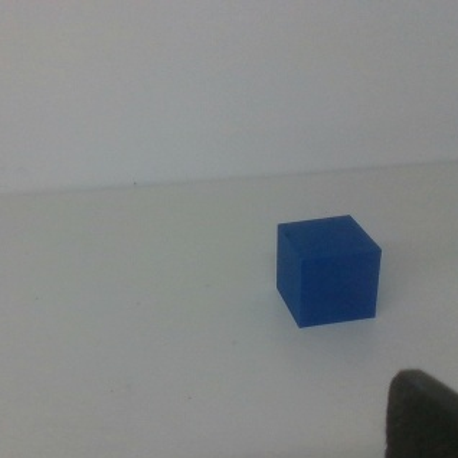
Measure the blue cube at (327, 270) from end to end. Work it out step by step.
True span ~ 6.9 cm
Edge pixels: (277, 277), (378, 264)
Span in pixels = sqrt((378 - 277)**2 + (277 - 264)**2) = 102 px
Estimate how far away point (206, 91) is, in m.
0.59
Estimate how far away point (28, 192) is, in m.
0.64
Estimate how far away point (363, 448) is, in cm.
32.6
